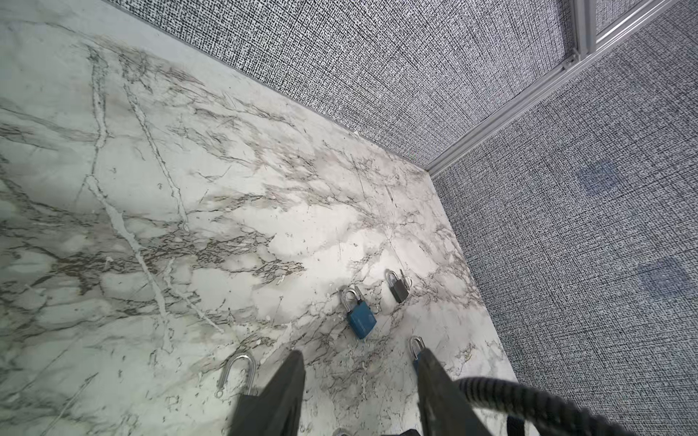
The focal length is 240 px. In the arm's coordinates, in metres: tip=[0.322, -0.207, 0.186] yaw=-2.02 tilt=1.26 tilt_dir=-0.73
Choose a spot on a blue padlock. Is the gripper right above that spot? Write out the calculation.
Blue padlock: pixel (362, 319)
Spot straight below the gripper: (208, 404)
Gap right in the picture ≈ 0.155 m
Gap up in the picture ≈ 0.095 m
Picture right, in the arm's axes = (cos(yaw), sin(yaw)) = (cos(-2.02), sin(-2.02)) = (-0.434, -0.901)
Picture up, in the arm's axes = (-sin(yaw), cos(yaw)) = (0.901, -0.434)
Move = gap right · picture right + gap up · picture up = 0.155 · (-0.434, -0.901) + 0.095 · (0.901, -0.434) = (0.018, -0.181) m
Goal = tip + move = (0.322, -0.207) + (0.018, -0.181) = (0.340, -0.388) m
Length of the move = √(0.018² + (-0.181)²) = 0.182 m
Lined up (within 0.02 m)? 0.182 ≥ 0.02, so no
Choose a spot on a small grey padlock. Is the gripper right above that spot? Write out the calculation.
Small grey padlock: pixel (399, 293)
Spot straight below the gripper: (208, 404)
Gap right in the picture ≈ 0.245 m
Gap up in the picture ≈ 0.158 m
Picture right, in the arm's axes = (cos(yaw), sin(yaw)) = (cos(-2.02), sin(-2.02)) = (-0.434, -0.901)
Picture up, in the arm's axes = (-sin(yaw), cos(yaw)) = (0.901, -0.434)
Move = gap right · picture right + gap up · picture up = 0.245 · (-0.434, -0.901) + 0.158 · (0.901, -0.434) = (0.036, -0.289) m
Goal = tip + move = (0.322, -0.207) + (0.036, -0.289) = (0.358, -0.496) m
Length of the move = √(0.036² + (-0.289)²) = 0.291 m
Lined up (within 0.02 m)? 0.291 ≥ 0.02, so no
